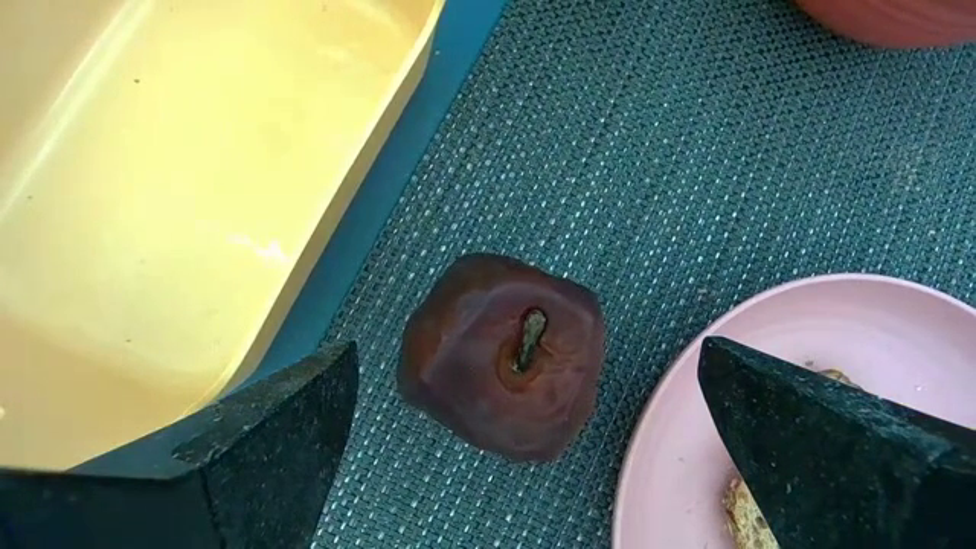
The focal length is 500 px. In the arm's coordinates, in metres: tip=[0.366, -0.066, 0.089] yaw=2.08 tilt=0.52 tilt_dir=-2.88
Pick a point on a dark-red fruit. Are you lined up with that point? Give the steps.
Dark-red fruit: at (504, 354)
Going straight down, the gripper lands at: (517, 362)
Gap right in the picture ≈ -0.003 m
Gap up in the picture ≈ 0.002 m
Picture right, in the arm's axes = (cos(yaw), sin(yaw)) = (cos(2.08), sin(2.08)) = (-0.487, 0.873)
Picture up, in the arm's axes = (-sin(yaw), cos(yaw)) = (-0.873, -0.487)
Move = gap right · picture right + gap up · picture up = -0.003 · (-0.487, 0.873) + 0.002 · (-0.873, -0.487) = (0.000, -0.004) m
New position = tip + move = (0.366, -0.066) + (0.000, -0.004) = (0.366, -0.070) m
Length of the move = √(0.000² + (-0.004)²) = 0.004 m
Lined up (within 0.02 m)? 0.004 < 0.02, so yes
